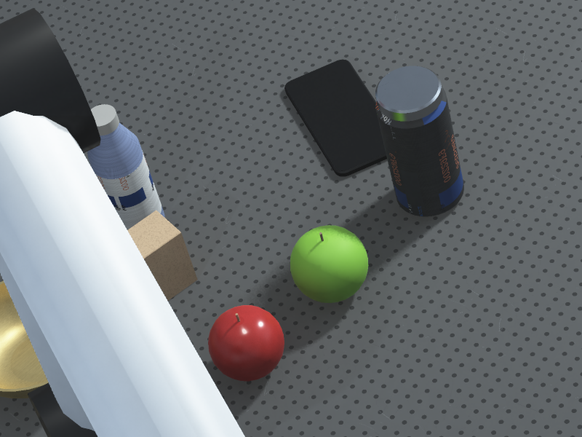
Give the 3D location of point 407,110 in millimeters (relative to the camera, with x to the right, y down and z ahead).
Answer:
(109, -102, 2003)

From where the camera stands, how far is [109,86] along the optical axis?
7.654ft

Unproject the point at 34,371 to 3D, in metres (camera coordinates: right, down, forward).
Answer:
(-0.250, 0.149, 2.072)

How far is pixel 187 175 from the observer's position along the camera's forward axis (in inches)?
87.28

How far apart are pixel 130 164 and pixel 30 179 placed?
2.195ft

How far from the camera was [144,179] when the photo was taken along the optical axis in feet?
6.96

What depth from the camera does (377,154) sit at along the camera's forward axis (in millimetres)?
2173

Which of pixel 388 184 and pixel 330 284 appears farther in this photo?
pixel 388 184

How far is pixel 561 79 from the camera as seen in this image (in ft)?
7.24

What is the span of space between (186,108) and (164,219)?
239 mm

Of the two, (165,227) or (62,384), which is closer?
(62,384)

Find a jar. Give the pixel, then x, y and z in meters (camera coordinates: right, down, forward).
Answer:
(419, 140), at (0.122, -0.074, 2.027)

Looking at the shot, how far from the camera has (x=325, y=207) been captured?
2.15 meters

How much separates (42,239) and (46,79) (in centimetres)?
12.1

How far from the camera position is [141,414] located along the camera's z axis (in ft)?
4.39

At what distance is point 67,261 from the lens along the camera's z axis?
4.571ft

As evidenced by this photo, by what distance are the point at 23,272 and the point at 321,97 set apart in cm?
87.3

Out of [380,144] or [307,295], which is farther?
[380,144]
